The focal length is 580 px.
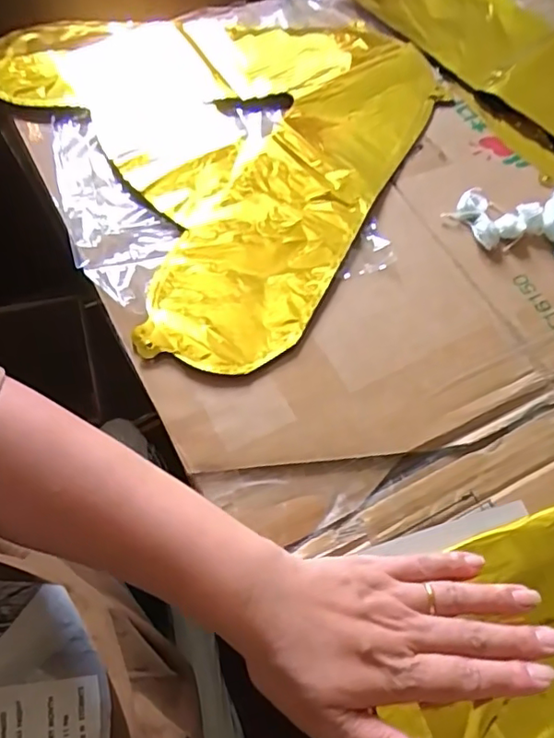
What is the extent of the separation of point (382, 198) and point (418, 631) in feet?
1.089

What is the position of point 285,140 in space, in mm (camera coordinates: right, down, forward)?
(5, -186, 501)

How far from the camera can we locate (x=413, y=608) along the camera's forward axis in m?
0.302

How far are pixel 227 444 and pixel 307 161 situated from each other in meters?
0.256

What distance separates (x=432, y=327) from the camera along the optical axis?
0.428 meters

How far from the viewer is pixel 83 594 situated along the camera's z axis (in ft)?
1.374

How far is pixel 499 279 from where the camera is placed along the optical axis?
45.8 centimetres

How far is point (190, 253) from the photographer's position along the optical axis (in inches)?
17.29

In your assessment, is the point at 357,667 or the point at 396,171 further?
the point at 396,171

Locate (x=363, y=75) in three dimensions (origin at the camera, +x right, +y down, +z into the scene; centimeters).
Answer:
(7.6, -26.3, 56.3)

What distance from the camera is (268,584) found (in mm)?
278

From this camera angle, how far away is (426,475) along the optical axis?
0.371 meters

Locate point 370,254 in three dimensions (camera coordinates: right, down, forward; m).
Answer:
(0.068, -0.084, 0.455)

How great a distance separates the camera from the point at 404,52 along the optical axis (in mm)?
583

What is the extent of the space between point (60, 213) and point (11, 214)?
1.211ft

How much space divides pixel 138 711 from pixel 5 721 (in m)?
0.128

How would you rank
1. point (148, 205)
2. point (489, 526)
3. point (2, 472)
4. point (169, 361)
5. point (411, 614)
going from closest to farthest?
point (2, 472) → point (411, 614) → point (489, 526) → point (169, 361) → point (148, 205)

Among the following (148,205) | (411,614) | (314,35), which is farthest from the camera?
(314,35)

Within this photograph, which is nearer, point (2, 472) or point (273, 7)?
point (2, 472)

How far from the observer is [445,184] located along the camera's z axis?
1.669 feet

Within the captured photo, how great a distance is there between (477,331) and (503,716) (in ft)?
0.817

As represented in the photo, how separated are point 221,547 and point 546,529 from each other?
198 mm
